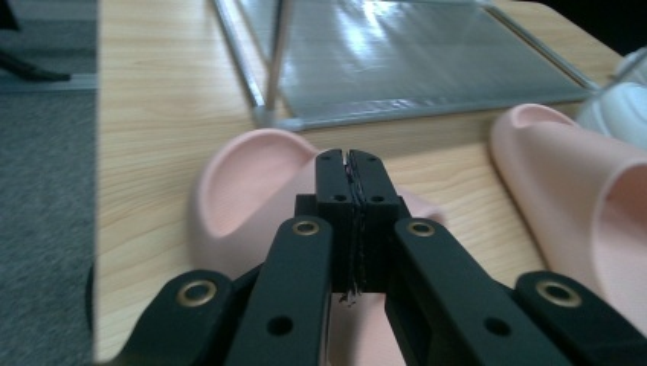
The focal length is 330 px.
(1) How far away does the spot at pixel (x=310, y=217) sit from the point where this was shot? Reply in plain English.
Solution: The camera is separated from the spot at pixel (x=310, y=217) by 8.1 cm.
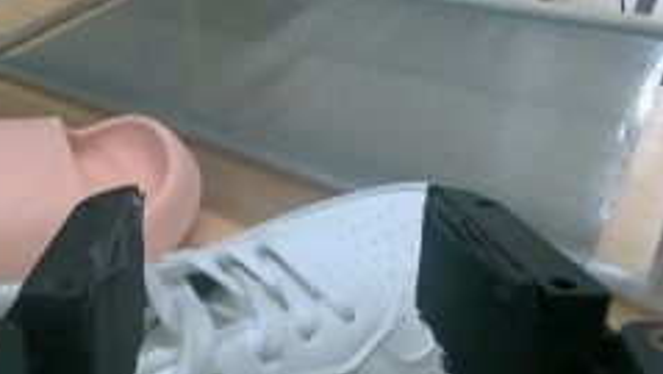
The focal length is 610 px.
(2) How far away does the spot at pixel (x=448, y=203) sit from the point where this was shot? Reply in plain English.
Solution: The camera is separated from the spot at pixel (x=448, y=203) by 10.0 cm.
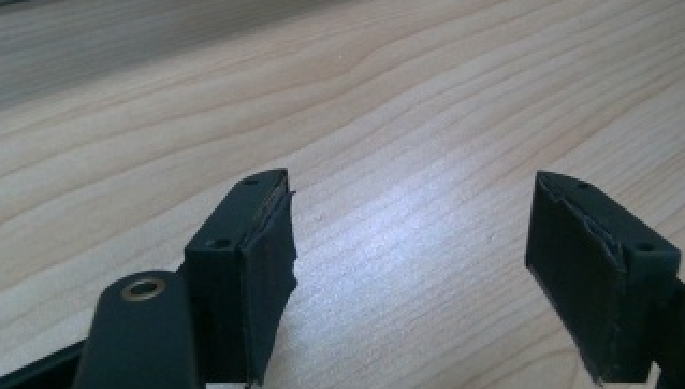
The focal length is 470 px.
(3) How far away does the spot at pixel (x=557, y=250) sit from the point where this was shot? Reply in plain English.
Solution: The camera is separated from the spot at pixel (x=557, y=250) by 9.1 cm.
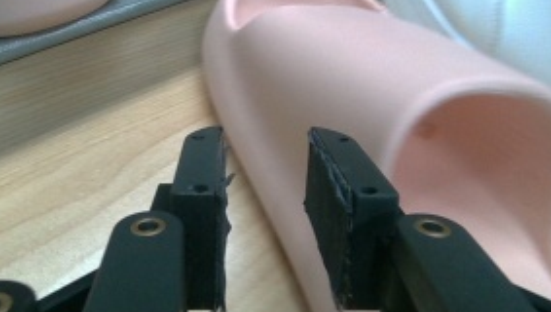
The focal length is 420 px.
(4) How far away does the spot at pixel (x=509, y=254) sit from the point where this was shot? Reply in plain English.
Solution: The camera is separated from the spot at pixel (x=509, y=254) by 16.0 cm.
